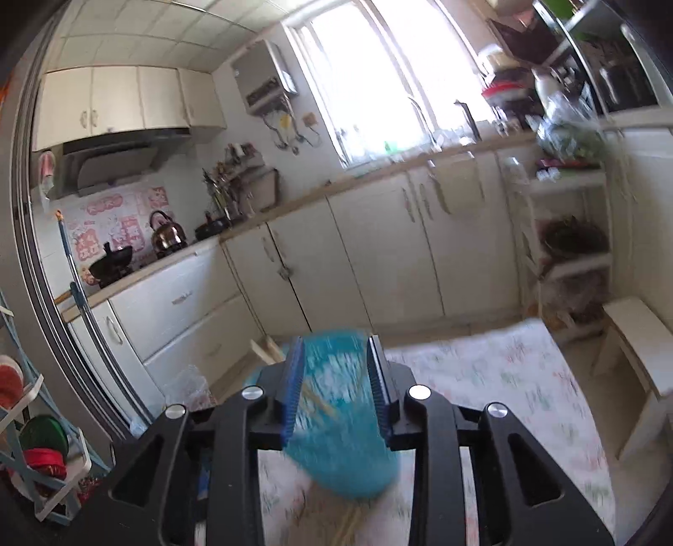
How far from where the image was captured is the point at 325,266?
126.6 cm

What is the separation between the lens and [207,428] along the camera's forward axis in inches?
2.56

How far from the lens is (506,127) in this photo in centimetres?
82.0

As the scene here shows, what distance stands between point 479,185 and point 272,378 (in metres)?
0.943

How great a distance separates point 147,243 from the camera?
140.3cm

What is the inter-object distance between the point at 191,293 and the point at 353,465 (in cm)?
129.0

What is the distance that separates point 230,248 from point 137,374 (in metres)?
0.907

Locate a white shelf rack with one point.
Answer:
(567, 251)

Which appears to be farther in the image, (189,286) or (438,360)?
(189,286)

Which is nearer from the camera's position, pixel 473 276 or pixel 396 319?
pixel 473 276

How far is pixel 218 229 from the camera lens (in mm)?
1514

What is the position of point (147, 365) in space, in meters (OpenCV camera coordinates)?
(-0.861, 0.380, 0.899)

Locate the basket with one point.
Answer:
(340, 416)

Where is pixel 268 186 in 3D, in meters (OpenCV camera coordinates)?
(-0.474, -0.668, 1.669)

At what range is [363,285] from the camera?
1226 mm

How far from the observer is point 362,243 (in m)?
1.139

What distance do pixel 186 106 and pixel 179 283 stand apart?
1.290 m

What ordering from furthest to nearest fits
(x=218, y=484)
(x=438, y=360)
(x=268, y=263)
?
(x=268, y=263) > (x=438, y=360) > (x=218, y=484)

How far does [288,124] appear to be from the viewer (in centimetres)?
150.7
